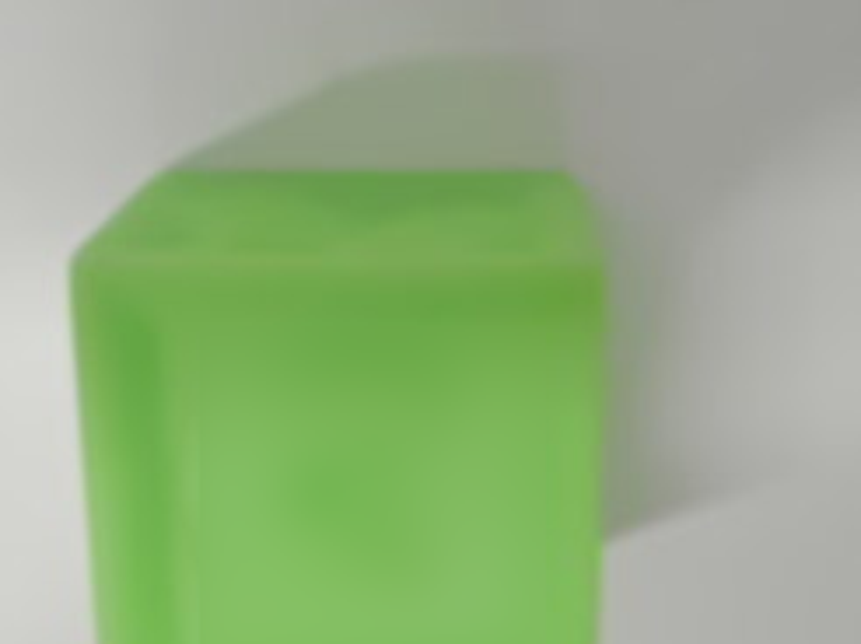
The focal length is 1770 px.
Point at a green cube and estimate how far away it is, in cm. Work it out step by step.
Location: (337, 365)
Endpoints: (85, 456), (600, 456)
Size in pixels = 600 - 85 = 515 px
True size ≈ 5.5 cm
Depth = focal length × true size / size in pixels = 1770 × 5.5 / 515 = 18.9 cm
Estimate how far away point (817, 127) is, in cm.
22.7
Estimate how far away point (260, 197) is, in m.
0.214
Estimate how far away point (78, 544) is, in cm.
24.5
